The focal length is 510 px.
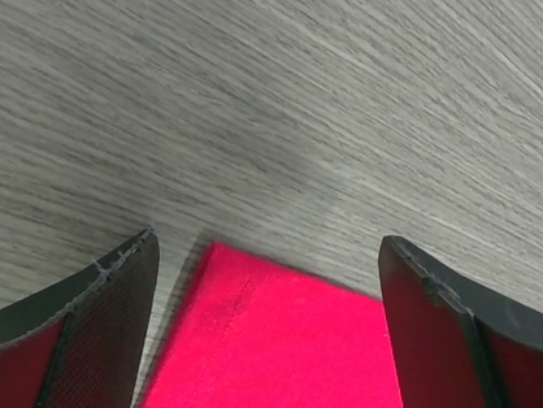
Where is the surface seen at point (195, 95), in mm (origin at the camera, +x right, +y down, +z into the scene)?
(-22, -32, 150)

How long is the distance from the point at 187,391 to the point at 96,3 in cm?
12.4

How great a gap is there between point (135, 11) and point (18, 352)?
0.100 m

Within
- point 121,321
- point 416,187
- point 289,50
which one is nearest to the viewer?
point 121,321

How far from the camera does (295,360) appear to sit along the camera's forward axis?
191 millimetres

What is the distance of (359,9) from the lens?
6.57 inches

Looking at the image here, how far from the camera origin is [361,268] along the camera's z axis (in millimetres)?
194

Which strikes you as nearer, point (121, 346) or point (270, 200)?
point (121, 346)

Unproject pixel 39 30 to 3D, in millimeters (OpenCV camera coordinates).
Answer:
(-59, -44, 129)

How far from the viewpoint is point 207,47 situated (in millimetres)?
148

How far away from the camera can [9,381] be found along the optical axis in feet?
0.215

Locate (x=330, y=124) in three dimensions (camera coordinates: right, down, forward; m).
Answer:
(0.020, -0.027, 0.173)

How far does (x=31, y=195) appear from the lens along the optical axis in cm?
13.8

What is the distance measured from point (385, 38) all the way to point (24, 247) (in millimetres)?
132

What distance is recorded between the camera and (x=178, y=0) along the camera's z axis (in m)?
0.142

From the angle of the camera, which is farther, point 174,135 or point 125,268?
point 174,135

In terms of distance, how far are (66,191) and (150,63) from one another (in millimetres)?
43

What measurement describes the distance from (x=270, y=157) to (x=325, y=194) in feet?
0.085

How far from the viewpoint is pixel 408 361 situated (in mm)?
116

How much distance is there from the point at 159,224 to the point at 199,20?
0.061m

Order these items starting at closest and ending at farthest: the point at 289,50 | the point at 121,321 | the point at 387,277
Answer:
the point at 121,321 < the point at 387,277 < the point at 289,50

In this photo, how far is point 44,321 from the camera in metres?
0.081

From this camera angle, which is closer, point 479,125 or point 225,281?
point 225,281
